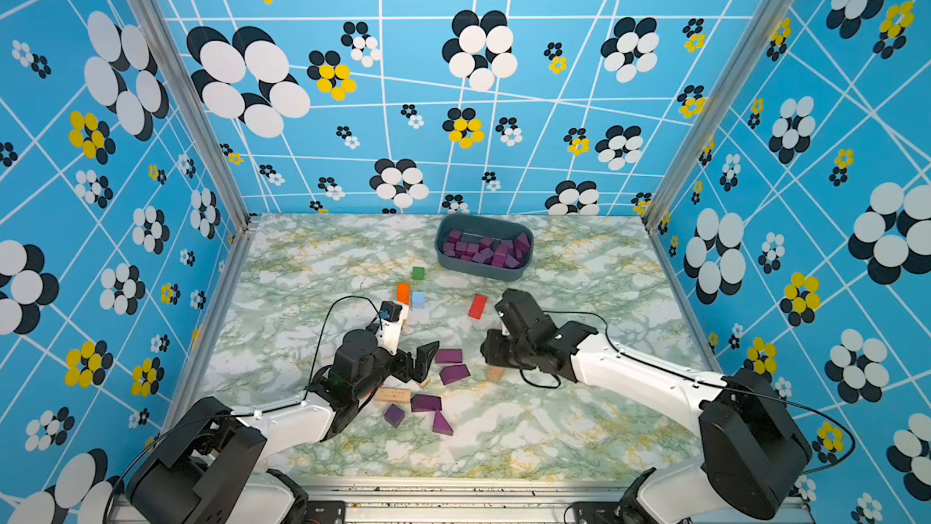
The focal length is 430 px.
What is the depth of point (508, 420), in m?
0.871
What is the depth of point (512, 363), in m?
0.768
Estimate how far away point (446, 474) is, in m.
0.809
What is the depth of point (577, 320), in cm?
102.0
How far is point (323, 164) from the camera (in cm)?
113.9
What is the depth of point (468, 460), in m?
0.824
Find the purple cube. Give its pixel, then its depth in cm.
(394, 416), 86.3 cm
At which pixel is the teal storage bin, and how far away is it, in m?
(483, 247), 1.129 m
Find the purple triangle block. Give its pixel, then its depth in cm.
(441, 425), 84.5 cm
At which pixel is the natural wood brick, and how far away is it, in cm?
(391, 395), 89.2 cm
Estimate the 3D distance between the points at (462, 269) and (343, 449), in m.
0.510
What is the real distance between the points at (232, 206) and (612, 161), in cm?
104.7
